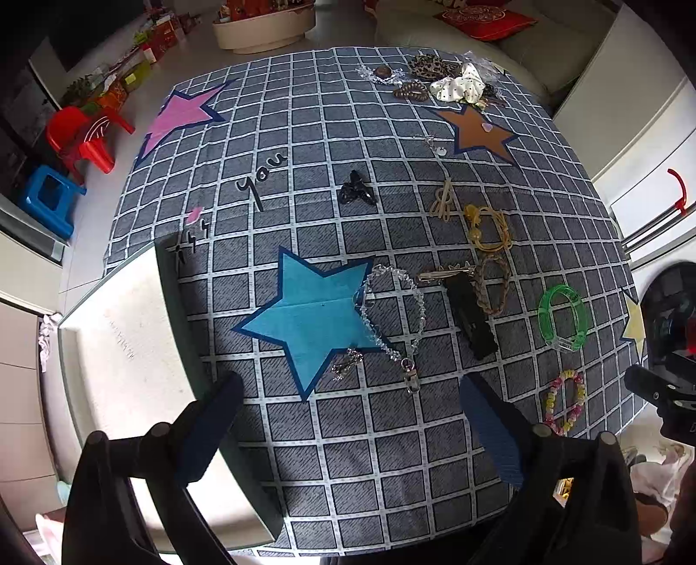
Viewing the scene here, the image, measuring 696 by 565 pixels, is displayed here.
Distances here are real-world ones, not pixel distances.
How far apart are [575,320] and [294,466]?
32.7cm

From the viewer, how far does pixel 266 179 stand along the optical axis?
0.846ft

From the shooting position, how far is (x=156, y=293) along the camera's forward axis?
21.8cm

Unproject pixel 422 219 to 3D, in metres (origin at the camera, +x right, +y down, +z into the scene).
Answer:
(0.070, -0.077, 0.250)

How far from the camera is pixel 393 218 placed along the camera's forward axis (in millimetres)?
248

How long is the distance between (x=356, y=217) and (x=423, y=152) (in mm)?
128

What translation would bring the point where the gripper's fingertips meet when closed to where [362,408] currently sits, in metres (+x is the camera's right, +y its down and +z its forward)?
(0.009, 0.055, 0.073)

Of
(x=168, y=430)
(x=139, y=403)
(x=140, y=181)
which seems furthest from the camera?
(x=140, y=181)

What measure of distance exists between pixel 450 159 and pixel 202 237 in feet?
0.950

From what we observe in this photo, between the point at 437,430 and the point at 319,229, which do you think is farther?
the point at 319,229

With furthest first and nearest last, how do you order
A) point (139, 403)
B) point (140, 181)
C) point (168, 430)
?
point (140, 181) → point (139, 403) → point (168, 430)

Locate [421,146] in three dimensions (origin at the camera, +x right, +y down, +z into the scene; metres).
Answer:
(0.085, -0.182, 0.279)

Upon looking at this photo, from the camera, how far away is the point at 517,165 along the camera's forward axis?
0.280 metres

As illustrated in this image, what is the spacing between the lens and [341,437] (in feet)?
0.645

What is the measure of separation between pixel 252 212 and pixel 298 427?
0.671ft

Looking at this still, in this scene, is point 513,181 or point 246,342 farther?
point 513,181

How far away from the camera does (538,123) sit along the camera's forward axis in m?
0.321

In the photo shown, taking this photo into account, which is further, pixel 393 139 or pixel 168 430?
pixel 393 139

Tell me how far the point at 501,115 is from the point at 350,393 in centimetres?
46.0

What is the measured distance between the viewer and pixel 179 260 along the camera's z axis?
23.1 cm

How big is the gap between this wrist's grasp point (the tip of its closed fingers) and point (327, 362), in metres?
0.086

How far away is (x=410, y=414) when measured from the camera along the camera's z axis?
0.663 feet

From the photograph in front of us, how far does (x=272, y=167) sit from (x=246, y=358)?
201mm

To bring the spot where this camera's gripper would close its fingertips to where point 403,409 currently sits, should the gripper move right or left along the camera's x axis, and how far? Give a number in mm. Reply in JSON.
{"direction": "right", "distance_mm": 43}

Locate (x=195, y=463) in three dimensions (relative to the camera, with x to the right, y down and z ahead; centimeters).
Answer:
(-5.0, 5.3, 6.3)

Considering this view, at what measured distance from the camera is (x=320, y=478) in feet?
0.610

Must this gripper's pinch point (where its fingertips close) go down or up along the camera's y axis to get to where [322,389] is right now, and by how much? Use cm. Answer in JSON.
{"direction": "down", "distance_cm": 4.0}
